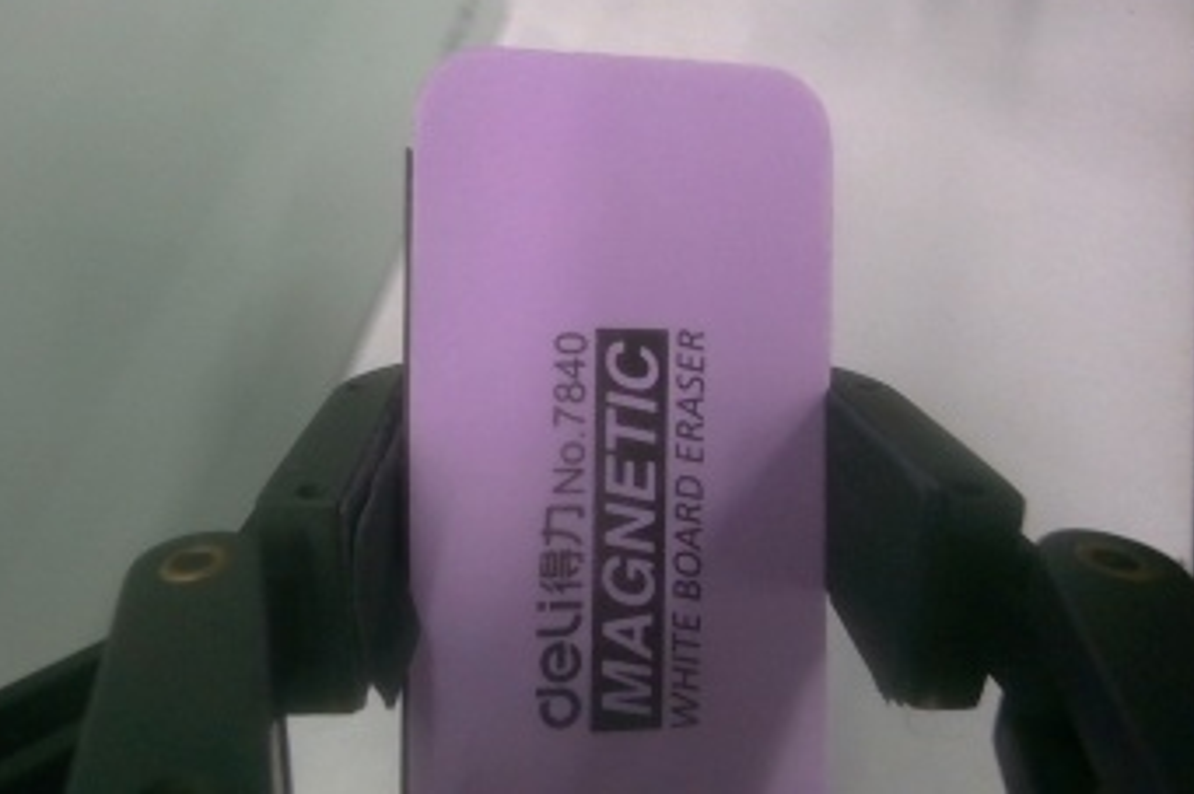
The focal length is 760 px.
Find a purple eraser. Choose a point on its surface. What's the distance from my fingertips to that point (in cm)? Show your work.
Where the fingertips would meet: at (597, 425), depth ~ 11.4 cm
Purple eraser: at (621, 239), depth ~ 8.7 cm
Ahead = object depth - fingertip depth = 8.7 - 11.4 = -2.7 cm
Right of the fingertips ~ 0.1 cm
Down from the fingertips ~ -2.3 cm
Distance = sqrt(ahead**2 + right**2 + down**2) = sqrt((-2.7)**2 + 0.1**2 + (-2.3)**2) = 3.5 cm
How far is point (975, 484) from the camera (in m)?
0.07
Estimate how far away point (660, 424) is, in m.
0.09
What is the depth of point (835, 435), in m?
0.09
